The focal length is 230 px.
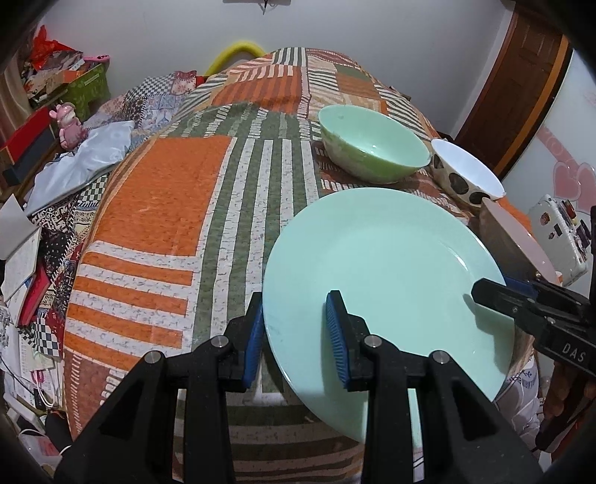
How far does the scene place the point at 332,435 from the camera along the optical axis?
3.76 inches

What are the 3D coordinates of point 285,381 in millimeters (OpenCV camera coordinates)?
(-8, 85, 118)

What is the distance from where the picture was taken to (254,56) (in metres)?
1.120

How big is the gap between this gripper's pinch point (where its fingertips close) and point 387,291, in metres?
0.057

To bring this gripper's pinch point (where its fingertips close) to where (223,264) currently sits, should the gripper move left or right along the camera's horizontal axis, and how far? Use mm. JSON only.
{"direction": "left", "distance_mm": 56}

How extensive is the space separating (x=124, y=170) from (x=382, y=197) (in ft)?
0.952

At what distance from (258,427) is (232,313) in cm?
7.9

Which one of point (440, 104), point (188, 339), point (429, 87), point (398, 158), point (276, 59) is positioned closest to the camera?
point (188, 339)

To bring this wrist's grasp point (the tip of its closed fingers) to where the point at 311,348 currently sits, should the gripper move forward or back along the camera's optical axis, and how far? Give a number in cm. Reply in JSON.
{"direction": "back", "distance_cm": 2.8}

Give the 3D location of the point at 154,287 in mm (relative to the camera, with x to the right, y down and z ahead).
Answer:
(-108, 36, 145)

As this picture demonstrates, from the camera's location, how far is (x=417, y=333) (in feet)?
0.389

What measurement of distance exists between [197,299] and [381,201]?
0.160 metres

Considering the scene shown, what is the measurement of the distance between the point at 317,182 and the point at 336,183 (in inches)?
0.80

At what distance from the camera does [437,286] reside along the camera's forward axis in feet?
0.461

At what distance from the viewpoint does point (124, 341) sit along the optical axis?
114 millimetres

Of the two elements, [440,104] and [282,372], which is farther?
[440,104]

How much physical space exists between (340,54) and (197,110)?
23.86 inches

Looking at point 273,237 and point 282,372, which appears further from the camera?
point 273,237

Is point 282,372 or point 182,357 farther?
point 282,372

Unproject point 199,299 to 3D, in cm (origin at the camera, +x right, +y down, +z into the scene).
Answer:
(-7.0, 4.2, 14.9)

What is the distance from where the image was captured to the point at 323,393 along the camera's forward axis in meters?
0.086

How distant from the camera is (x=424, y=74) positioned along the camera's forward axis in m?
1.321

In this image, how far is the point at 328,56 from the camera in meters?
0.571

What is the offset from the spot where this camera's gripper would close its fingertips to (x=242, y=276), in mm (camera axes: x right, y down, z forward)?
(-41, -9, 32)

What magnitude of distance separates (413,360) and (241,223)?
0.163 metres

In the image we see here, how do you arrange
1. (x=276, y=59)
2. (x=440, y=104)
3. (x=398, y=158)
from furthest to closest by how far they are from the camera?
(x=440, y=104)
(x=276, y=59)
(x=398, y=158)

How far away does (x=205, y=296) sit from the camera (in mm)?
151
